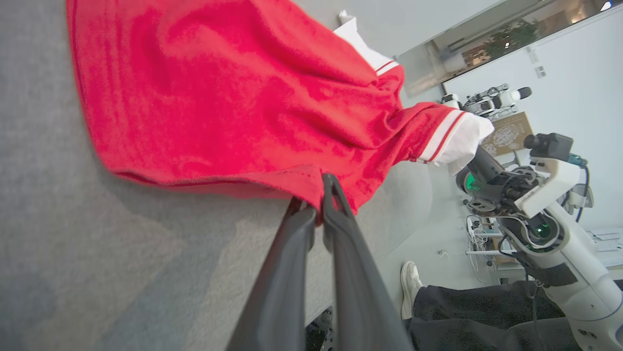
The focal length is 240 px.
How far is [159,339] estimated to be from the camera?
0.111 meters

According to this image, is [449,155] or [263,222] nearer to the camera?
[263,222]

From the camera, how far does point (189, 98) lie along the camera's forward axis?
0.133 meters

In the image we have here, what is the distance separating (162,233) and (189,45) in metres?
0.104

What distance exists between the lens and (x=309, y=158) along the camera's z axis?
200 millimetres

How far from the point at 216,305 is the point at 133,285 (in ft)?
0.154

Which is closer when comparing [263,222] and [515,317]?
[263,222]

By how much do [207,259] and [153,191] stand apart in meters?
0.048

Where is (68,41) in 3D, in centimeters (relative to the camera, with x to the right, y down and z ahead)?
(-10.7, -5.6, 9.9)

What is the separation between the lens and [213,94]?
0.143 m

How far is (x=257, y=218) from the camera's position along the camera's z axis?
0.163m

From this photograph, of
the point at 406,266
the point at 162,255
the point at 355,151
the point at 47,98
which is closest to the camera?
the point at 47,98

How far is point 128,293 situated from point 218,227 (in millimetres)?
51

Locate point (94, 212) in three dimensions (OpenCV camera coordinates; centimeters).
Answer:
(-9.1, 1.9, 9.7)

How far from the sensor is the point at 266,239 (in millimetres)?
167

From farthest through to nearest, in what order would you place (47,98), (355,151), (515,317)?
1. (515,317)
2. (355,151)
3. (47,98)

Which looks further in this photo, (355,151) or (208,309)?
(355,151)

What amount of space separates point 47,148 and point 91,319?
0.071 meters

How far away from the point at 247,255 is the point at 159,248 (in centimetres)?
5.3

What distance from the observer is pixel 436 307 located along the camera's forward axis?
2.848 ft

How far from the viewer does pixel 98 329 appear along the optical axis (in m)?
0.093

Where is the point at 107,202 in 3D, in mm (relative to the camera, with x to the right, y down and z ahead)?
(-89, 15, 101)

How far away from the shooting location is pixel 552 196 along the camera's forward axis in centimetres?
23.1
